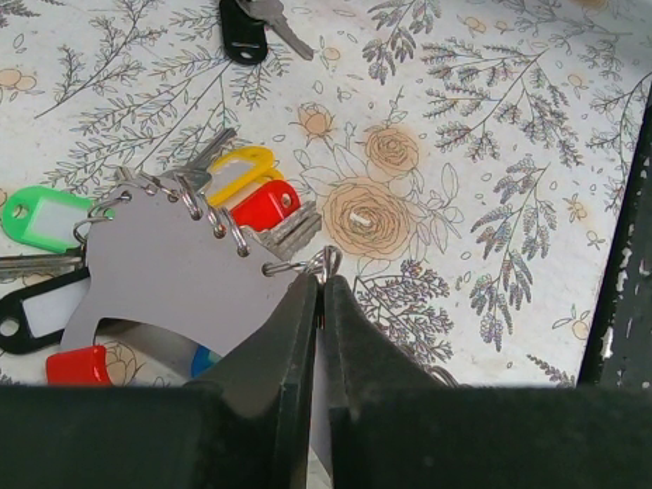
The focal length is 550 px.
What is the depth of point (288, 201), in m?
0.22
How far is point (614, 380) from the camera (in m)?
0.22
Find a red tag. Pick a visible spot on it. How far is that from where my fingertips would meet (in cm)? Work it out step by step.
Where the fingertips would meet: at (318, 286), depth ~ 14.9 cm
Red tag: at (274, 203), depth ~ 21.6 cm
Ahead = object depth - fingertip depth = 21.6 - 14.9 = 6.7 cm
Right of the fingertips ~ -1.9 cm
Down from the fingertips ~ -2.5 cm
Distance = sqrt(ahead**2 + right**2 + down**2) = sqrt(6.7**2 + (-1.9)**2 + (-2.5)**2) = 7.4 cm
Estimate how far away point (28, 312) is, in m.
0.18
